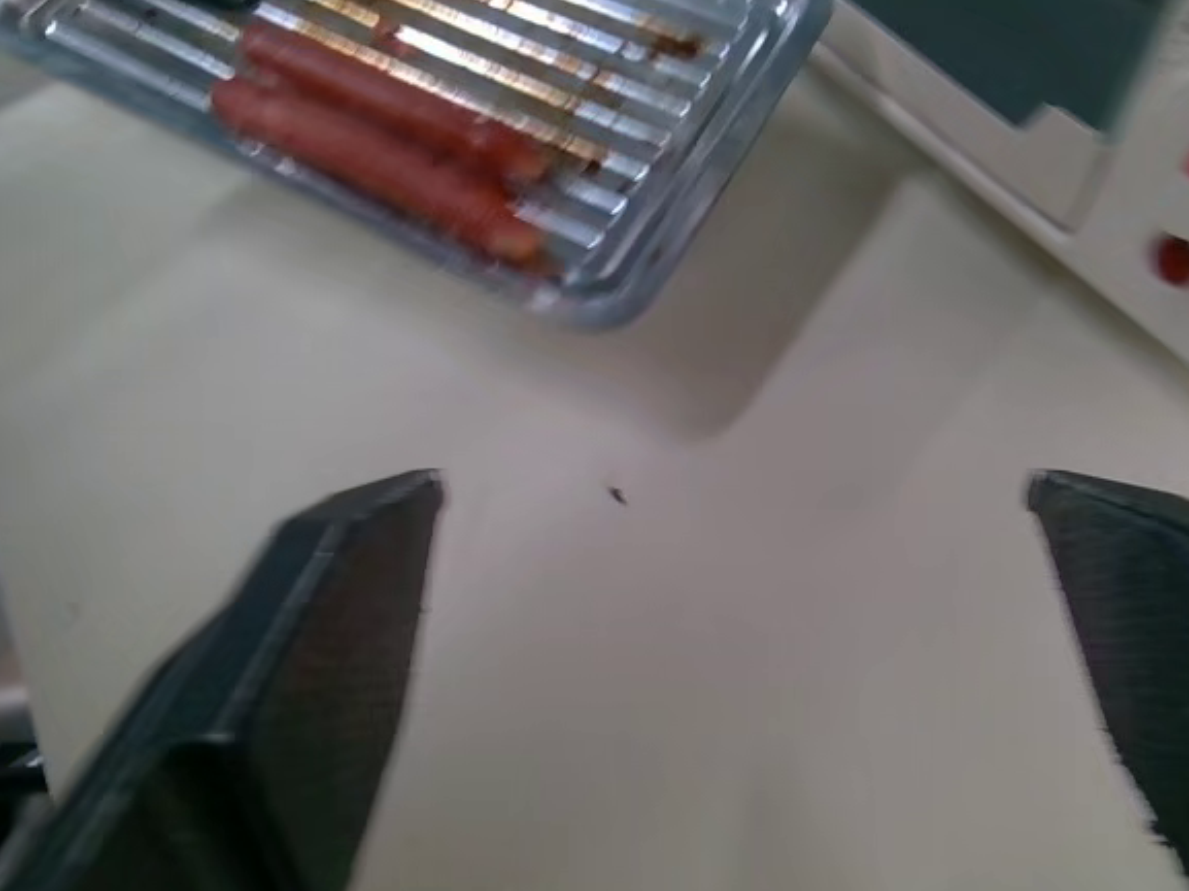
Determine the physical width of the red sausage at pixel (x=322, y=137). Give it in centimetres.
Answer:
1.9 cm.
